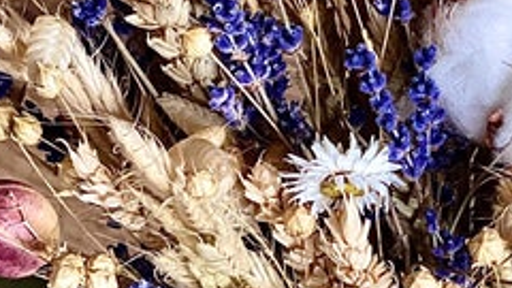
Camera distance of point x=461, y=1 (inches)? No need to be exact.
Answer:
17 inches
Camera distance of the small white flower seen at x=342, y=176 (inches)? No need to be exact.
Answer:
17 inches
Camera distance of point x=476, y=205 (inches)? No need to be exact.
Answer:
18 inches
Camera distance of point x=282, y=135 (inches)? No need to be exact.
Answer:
18 inches
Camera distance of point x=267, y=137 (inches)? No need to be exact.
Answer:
18 inches
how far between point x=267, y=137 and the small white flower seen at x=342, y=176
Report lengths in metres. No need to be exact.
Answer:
0.03 metres
